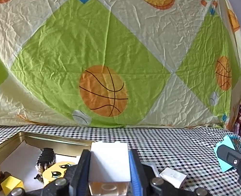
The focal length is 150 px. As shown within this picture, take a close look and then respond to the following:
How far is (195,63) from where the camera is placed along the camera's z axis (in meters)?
0.52

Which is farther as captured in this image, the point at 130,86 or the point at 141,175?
the point at 130,86

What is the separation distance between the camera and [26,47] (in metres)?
0.36

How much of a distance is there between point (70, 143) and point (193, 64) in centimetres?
50.9

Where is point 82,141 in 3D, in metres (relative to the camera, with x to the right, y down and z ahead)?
(-0.077, 0.089, 0.287)

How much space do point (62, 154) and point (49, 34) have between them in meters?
0.34

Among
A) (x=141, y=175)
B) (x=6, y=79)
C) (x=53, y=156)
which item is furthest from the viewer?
(x=6, y=79)

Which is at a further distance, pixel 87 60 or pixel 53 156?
pixel 87 60

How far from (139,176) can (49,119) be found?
17.68 inches

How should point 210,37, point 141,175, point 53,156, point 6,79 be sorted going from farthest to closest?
point 210,37 > point 6,79 > point 53,156 > point 141,175

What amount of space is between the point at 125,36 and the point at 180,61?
21.8 cm

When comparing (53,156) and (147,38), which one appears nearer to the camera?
(53,156)

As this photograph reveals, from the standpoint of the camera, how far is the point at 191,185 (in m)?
0.23

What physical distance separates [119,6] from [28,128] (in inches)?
19.80

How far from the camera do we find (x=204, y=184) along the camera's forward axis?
229mm

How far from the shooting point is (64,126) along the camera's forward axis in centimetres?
47.7

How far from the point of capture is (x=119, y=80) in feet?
1.50

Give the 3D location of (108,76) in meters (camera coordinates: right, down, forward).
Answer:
(-0.037, -0.066, 0.448)

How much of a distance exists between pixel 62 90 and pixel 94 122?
0.15 m

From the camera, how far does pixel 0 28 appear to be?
323 millimetres

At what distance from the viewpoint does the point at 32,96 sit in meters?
0.41

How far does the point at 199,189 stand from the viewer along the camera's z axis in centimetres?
6.3

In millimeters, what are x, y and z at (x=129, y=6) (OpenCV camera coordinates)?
(37, -310, 426)
